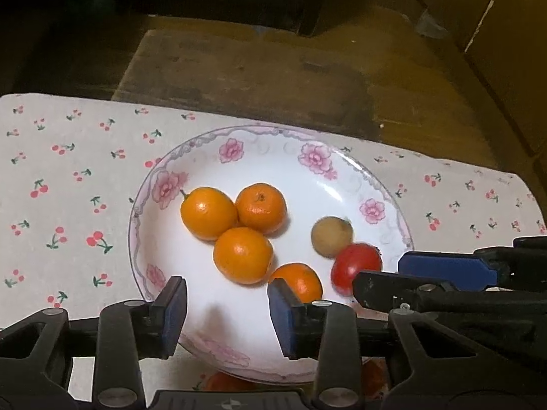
Question: If the camera pans left, will the red tomato @ (358, 256) drift toward the middle of the frame?
Answer: no

Question: Stitching this image onto the left end of a panorama, would the cherry-print cloth @ (18, 227) sit nearer the stitch line than the far edge?
Answer: no

Question: Sorting detections by x ascending, would the red tomato @ (358, 256) come before or after an object sitting exactly at the image centre?
Answer: after

